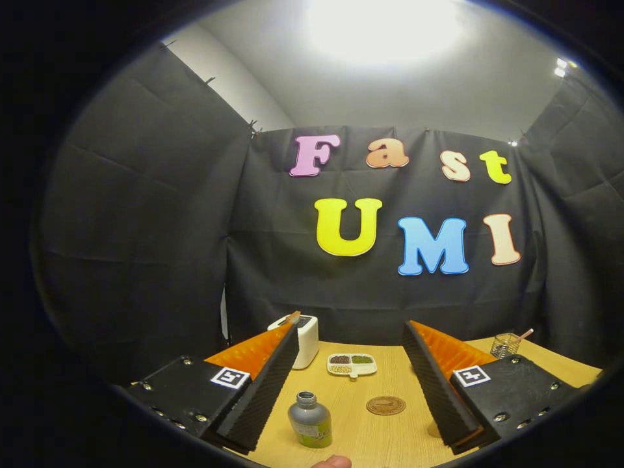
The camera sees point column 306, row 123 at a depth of 2.354 meters.
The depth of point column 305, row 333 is 0.540 meters.
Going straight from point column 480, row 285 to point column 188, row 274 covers 1.318 meters.
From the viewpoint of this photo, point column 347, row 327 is 0.816 meters away.
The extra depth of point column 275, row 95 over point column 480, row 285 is 1.204 meters.
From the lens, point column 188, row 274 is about 0.809 meters away.
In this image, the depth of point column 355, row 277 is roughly 0.879 meters.
